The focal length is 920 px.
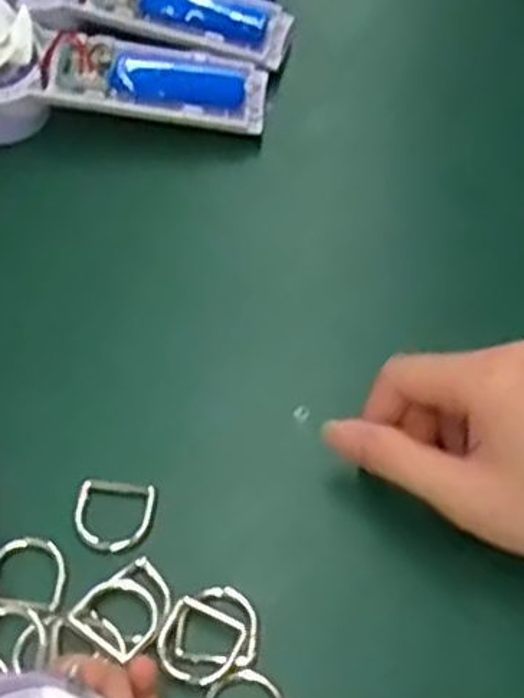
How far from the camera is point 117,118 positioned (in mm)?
505

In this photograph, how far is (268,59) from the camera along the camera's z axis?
0.522 meters

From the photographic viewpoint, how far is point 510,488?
340mm

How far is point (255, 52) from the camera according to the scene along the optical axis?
1.727 feet

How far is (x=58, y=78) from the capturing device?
0.495 meters

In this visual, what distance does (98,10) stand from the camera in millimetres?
526

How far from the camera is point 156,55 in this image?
0.511 metres

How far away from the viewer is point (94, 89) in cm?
48.8
